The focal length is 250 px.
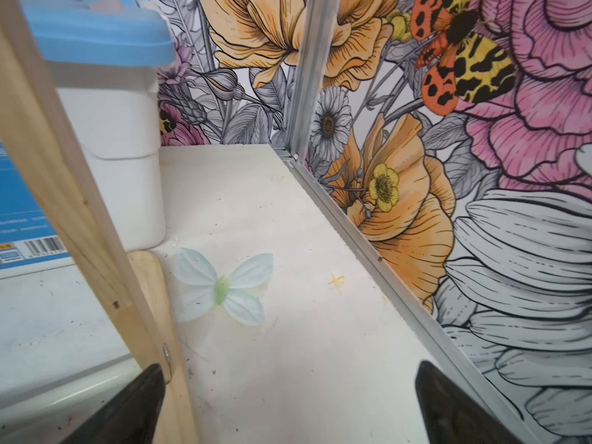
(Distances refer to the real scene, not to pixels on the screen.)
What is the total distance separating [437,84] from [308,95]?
25.2 cm

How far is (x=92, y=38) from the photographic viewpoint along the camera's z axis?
0.125m

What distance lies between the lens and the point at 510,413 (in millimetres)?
255

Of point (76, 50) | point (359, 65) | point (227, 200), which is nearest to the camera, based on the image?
point (76, 50)

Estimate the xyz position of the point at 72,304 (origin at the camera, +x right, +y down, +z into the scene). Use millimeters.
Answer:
(-189, 65, 200)

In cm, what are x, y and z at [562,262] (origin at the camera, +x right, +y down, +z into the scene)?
(22.7, 3.3, 21.8)

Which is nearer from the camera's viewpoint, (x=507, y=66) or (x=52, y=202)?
(x=52, y=202)

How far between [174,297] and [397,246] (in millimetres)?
301

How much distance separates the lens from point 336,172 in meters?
0.474

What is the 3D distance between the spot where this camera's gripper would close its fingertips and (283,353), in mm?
127

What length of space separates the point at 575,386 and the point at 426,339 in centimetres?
11.6

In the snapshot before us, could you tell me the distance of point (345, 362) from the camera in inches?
8.46

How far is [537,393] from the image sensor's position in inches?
9.48

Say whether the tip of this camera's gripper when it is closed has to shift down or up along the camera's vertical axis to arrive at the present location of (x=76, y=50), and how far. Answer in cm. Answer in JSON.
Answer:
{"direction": "up", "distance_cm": 13.4}

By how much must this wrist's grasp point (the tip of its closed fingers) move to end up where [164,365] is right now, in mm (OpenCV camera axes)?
(-81, 30, 58)

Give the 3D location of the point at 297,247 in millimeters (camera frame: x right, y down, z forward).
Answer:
(1, 31, 308)

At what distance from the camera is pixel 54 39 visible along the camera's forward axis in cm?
11.8

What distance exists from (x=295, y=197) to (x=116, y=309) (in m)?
0.295

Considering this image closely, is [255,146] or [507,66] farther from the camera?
[255,146]

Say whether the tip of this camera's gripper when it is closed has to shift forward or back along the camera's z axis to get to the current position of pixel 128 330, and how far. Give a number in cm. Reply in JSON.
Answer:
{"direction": "forward", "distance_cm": 2.7}

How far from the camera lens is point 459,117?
27.7cm

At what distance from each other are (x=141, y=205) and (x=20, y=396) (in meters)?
0.142

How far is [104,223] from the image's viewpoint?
0.302 ft

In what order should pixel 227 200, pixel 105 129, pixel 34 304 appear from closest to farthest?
1. pixel 105 129
2. pixel 34 304
3. pixel 227 200

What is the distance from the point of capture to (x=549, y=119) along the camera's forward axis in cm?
21.7

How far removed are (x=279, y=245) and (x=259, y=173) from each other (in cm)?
15.4

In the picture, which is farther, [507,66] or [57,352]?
[507,66]
